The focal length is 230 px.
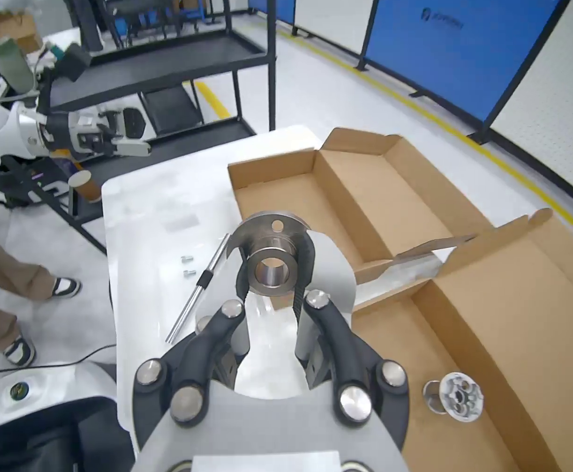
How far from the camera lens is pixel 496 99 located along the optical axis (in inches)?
62.24

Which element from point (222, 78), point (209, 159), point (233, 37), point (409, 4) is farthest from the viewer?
point (222, 78)

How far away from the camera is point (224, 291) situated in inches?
3.75

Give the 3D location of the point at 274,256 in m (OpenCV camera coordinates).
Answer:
(-0.007, 0.012, 0.120)

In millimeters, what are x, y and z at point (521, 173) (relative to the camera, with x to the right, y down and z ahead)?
(1759, -462, 1575)

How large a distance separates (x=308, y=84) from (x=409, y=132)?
1.174 metres

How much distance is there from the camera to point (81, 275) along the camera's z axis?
3.611ft

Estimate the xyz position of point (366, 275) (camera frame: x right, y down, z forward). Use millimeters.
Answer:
(139, 71, 394)

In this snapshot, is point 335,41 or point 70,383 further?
point 335,41

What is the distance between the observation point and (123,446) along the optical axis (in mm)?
498

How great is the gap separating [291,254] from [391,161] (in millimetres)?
577

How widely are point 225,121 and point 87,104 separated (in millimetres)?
617

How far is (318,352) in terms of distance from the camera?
82 millimetres

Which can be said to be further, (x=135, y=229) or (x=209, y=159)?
(x=209, y=159)

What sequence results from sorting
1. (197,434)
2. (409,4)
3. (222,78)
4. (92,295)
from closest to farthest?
(197,434), (92,295), (409,4), (222,78)

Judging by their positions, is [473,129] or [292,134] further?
[473,129]

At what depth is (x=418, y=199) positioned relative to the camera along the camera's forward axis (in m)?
0.518

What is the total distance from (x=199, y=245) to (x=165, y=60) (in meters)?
0.692

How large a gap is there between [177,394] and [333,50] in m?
3.866

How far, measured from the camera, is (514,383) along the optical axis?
0.887 feet

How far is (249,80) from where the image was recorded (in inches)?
90.58

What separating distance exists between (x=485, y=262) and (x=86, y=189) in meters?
1.101

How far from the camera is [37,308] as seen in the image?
0.996 meters
